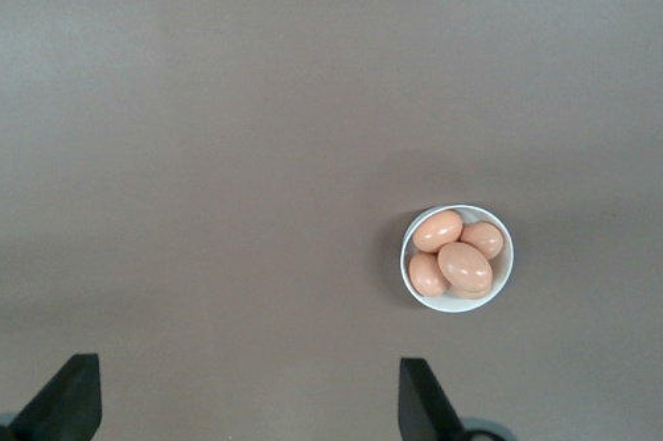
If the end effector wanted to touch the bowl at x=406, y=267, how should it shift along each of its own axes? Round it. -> Right 6 inches / down 3 inches / forward 15 inches
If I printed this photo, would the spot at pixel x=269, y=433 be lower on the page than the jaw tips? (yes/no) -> Yes
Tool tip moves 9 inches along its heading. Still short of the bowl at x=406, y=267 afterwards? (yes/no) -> Yes
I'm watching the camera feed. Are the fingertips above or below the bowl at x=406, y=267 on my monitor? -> Below
